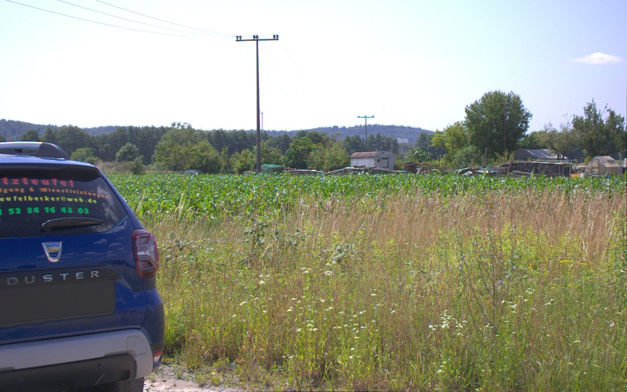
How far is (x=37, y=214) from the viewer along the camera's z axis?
553 cm

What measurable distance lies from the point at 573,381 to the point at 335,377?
169cm

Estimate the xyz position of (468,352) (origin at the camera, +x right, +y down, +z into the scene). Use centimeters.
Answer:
(104, 105, 737)

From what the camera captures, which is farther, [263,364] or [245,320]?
[245,320]

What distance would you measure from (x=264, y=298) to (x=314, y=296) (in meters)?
0.80

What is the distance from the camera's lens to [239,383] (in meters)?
8.02

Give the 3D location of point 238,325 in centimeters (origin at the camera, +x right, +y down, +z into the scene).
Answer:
(-59, 107, 907)

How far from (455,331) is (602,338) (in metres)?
0.92

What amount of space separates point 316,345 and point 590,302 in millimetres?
2122

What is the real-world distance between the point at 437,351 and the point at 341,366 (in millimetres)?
758

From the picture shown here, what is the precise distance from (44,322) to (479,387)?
308 centimetres

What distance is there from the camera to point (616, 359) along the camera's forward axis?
6823 mm

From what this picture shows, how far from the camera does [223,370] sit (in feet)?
27.8

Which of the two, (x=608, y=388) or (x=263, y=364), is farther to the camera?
(x=263, y=364)

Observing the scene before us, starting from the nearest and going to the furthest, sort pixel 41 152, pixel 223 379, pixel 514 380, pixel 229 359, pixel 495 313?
pixel 41 152
pixel 514 380
pixel 495 313
pixel 223 379
pixel 229 359

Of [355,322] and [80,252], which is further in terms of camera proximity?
[355,322]

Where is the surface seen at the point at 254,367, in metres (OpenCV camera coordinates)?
(-0.41, 1.26, 8.12)

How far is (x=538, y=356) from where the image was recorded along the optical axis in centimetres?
696

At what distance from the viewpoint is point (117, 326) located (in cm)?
572

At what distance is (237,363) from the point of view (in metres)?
8.74

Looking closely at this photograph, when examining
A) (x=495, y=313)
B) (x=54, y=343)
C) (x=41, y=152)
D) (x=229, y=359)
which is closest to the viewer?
(x=54, y=343)

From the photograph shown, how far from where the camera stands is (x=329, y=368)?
7.98 m

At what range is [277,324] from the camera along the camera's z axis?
28.7 ft
